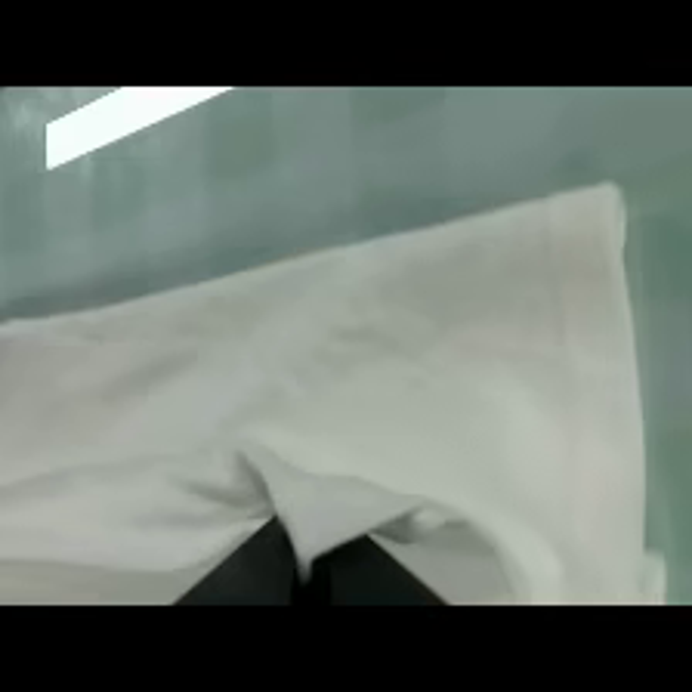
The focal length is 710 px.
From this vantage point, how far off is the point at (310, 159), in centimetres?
approximately 29.1 centimetres
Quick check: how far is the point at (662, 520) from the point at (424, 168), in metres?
approximately 0.145 metres
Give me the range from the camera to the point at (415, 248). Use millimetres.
approximately 261 millimetres
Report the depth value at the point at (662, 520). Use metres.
approximately 0.217 metres
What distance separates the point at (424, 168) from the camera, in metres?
approximately 0.262 metres
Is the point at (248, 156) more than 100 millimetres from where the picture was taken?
yes
